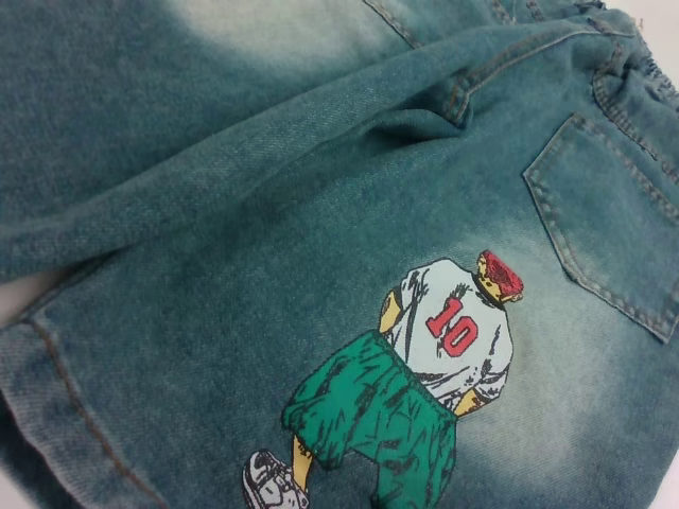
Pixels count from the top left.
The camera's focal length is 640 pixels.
Estimate the camera's range to the stitched hem at (64, 415).
170 mm
Distance between pixel (422, 347) and the stitched hem at (64, 415) please
135 mm
Where along the depth axis is pixel (386, 95), counting from the camera?
262 mm
Say the depth of pixel (422, 347).
254 mm
Calculate the distance from pixel (291, 278) to pixel (517, 190).
161 mm
